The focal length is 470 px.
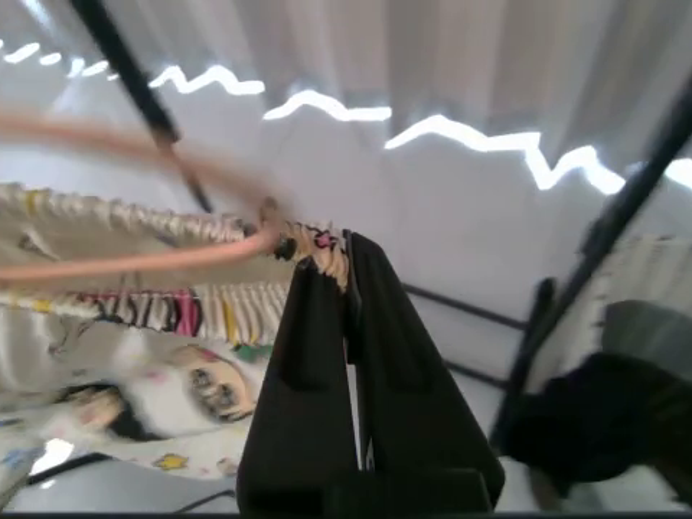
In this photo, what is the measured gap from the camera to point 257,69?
4.288 feet

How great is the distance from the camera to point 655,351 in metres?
0.861

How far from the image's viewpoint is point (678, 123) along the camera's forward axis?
0.431m

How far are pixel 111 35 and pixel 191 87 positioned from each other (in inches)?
36.06

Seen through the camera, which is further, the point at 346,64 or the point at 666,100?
the point at 346,64

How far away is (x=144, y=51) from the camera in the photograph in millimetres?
1473

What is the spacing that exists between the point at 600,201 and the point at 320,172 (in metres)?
0.681

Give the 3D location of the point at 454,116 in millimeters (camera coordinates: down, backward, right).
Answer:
(-371, -1235, 279)

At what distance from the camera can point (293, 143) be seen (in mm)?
1343

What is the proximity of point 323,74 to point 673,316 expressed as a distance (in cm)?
96.9

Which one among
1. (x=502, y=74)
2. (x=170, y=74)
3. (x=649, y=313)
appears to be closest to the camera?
(x=649, y=313)

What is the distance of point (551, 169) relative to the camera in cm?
116.1

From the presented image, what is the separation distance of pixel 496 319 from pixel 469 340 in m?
0.077

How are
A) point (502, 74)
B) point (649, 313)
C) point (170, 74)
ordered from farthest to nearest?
1. point (170, 74)
2. point (502, 74)
3. point (649, 313)

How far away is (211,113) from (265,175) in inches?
12.83

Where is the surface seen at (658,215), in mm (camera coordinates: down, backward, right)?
(-97, -1093, 688)

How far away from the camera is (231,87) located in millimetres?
1436

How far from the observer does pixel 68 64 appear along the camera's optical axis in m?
1.656

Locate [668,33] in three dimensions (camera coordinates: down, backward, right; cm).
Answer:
(-38.7, -84.6, 55.0)

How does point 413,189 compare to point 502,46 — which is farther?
point 413,189

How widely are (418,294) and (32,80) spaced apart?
165.3 cm

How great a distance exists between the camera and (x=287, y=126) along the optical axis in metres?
1.372

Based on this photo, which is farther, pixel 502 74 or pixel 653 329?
pixel 502 74
